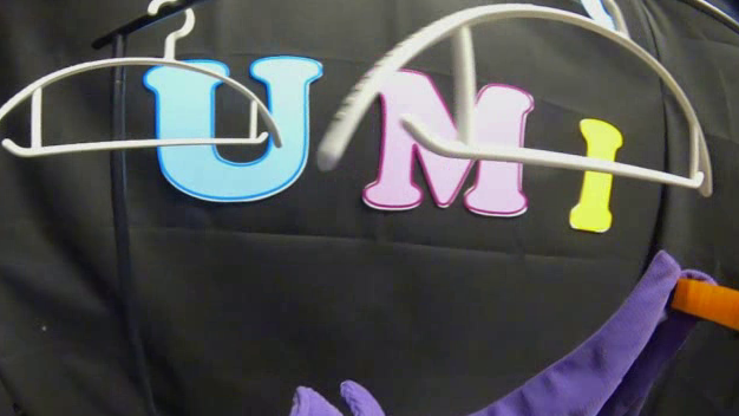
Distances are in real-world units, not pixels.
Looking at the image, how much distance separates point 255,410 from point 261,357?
0.581 feet

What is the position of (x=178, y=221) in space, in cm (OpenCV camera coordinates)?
(-33.6, 2.1, 60.9)

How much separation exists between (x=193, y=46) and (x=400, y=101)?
0.391 meters

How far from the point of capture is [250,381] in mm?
694

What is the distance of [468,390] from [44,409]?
3.469 feet

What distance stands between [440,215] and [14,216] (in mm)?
861

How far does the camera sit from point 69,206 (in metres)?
0.569

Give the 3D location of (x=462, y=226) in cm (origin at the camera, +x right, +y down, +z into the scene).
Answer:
(16.8, 3.2, 66.7)

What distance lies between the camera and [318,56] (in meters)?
0.641

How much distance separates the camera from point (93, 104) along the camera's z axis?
558 millimetres

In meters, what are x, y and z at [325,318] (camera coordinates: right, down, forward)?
(-0.079, 0.237, 0.685)

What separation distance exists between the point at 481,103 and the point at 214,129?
1.613 feet

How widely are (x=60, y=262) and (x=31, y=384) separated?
41.7 cm

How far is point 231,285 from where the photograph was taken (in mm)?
653

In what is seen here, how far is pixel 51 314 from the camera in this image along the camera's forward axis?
0.586m

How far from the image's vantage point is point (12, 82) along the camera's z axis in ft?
1.593

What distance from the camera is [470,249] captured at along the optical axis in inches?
26.55

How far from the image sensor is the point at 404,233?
66.6 cm
